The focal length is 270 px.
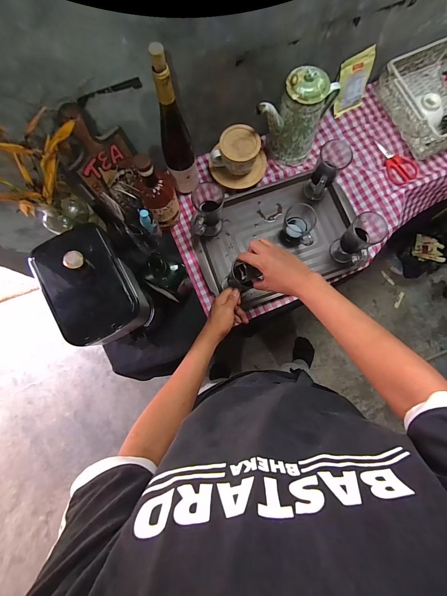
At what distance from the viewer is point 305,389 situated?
1.235ft

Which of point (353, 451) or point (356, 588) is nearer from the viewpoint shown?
point (356, 588)

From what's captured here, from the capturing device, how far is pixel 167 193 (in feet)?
2.032

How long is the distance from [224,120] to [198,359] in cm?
59.1

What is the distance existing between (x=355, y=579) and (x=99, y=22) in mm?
679

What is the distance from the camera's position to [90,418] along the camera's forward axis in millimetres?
1254

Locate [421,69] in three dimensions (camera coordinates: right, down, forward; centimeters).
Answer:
(54.3, -62.7, 74.0)

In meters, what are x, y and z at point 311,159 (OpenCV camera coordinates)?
(0.248, -0.389, 0.756)

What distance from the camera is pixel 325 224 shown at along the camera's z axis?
2.400 feet

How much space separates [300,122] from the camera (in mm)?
621

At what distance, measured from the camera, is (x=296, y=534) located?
0.602 feet

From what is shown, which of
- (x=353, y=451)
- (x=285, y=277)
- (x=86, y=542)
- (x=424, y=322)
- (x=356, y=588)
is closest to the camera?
(x=356, y=588)

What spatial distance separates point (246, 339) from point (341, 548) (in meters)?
1.177

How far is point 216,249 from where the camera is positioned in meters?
0.723

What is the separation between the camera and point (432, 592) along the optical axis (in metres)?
0.147

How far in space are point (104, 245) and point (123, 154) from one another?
0.922ft

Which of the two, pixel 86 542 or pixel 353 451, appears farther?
pixel 353 451

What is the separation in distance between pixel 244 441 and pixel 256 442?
1.4 cm

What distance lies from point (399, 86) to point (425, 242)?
784mm

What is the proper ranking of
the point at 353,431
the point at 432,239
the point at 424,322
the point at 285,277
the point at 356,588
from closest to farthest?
1. the point at 356,588
2. the point at 353,431
3. the point at 285,277
4. the point at 432,239
5. the point at 424,322

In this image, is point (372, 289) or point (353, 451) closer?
point (353, 451)

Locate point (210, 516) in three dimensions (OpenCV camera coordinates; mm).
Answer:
(-10, 165, 203)

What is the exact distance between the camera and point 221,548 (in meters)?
0.179
